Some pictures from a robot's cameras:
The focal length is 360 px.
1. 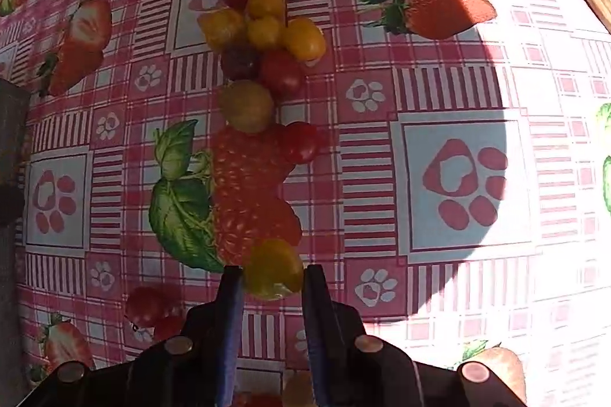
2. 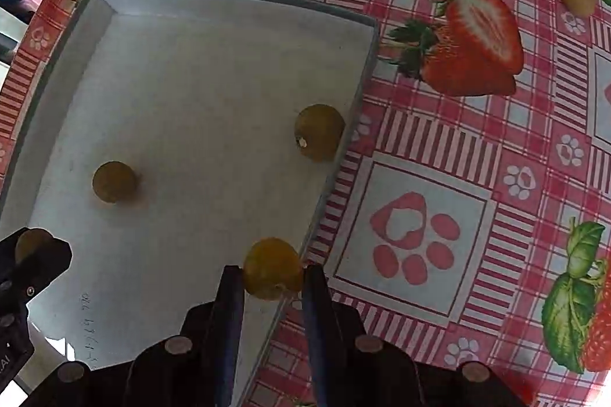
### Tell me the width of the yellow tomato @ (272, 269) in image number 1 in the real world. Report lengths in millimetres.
20

